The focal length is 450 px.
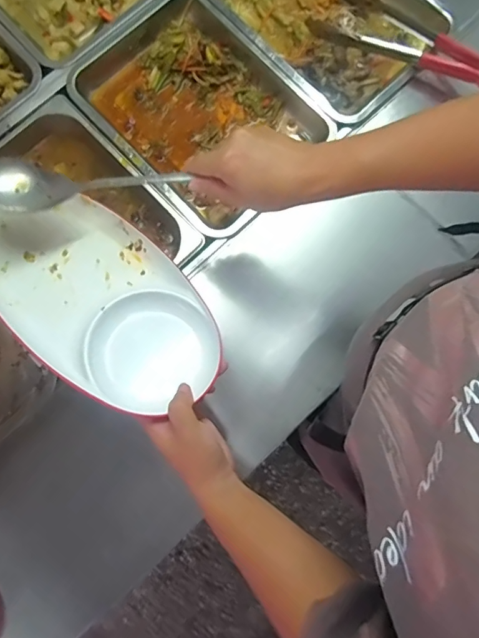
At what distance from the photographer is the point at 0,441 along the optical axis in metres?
0.615

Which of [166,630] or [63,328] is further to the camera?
[166,630]

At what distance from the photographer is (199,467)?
43.5cm

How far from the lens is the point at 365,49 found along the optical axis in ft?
2.304

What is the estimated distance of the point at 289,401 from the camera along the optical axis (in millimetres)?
1111

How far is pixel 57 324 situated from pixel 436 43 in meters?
0.679

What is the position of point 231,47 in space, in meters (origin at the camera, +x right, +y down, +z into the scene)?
(-0.014, -0.426, 0.697)

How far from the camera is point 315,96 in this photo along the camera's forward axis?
66.5 centimetres

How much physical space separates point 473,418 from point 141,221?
52.2cm

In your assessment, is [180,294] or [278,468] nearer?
[180,294]

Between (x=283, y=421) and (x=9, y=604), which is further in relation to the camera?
(x=283, y=421)

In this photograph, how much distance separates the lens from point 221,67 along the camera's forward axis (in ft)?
2.262

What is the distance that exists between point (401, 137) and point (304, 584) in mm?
398

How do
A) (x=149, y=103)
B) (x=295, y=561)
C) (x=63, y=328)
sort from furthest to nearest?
(x=149, y=103) → (x=63, y=328) → (x=295, y=561)

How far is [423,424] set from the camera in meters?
0.348

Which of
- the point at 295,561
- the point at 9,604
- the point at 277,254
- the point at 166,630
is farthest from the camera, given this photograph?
the point at 166,630

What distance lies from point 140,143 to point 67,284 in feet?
0.982

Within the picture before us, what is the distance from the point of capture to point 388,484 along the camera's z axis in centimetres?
34.4

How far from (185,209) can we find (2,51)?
0.390 m

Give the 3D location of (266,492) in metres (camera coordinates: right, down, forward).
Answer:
(0.074, 0.510, 1.370)

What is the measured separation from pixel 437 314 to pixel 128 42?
2.054ft

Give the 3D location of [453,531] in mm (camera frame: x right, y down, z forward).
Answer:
(118, 118, 267)

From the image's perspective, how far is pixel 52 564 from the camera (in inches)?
23.77
